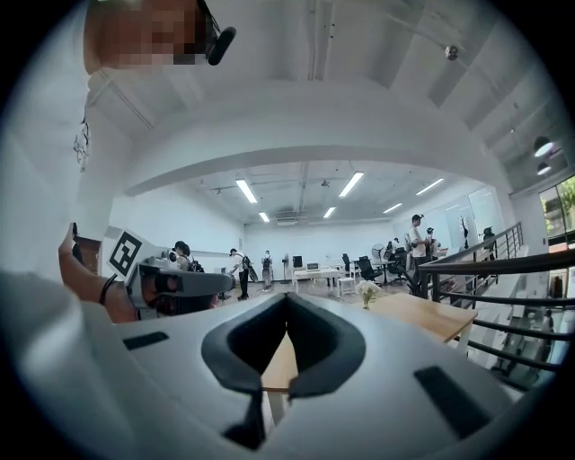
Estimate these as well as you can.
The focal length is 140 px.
**Question:** From where the camera stands, is the point at (292,183) or the flowers near (367,290) closer? Write 'skip' for anything that's not in the picture.
**Answer:** flowers near (367,290)

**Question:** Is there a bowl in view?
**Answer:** nope

**Question:** What's the camera depth reading for the point at (271,225) in centimetres? Leave out the unit.
**Answer:** 581

**Question:** Next, the distance between the point at (201,238) and the point at (195,237). [centimetres] Leave out the unit.
**Answer:** 26

